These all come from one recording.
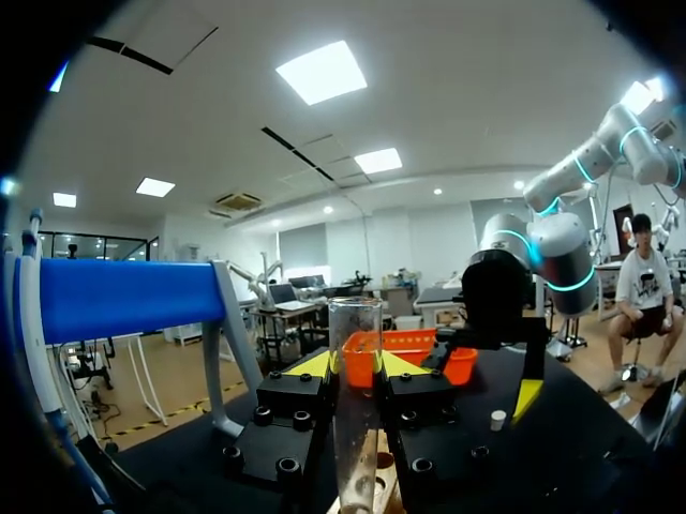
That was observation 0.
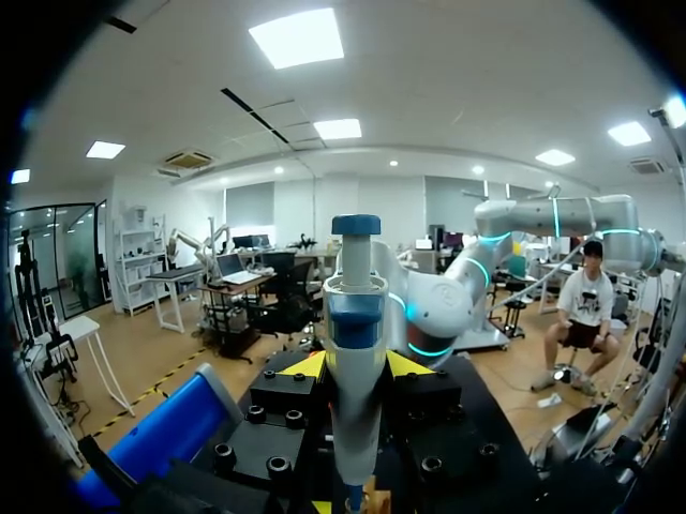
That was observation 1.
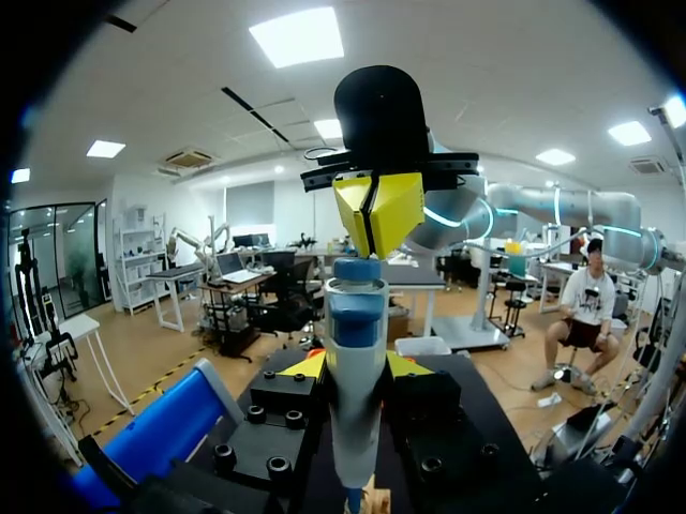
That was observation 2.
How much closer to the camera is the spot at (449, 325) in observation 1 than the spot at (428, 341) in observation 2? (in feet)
5
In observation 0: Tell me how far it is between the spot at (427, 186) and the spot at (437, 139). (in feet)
5
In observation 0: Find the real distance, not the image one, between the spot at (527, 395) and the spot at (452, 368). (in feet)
1
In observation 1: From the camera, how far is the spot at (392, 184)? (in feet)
16
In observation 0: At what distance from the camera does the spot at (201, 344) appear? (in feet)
11
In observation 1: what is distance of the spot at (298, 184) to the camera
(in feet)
17
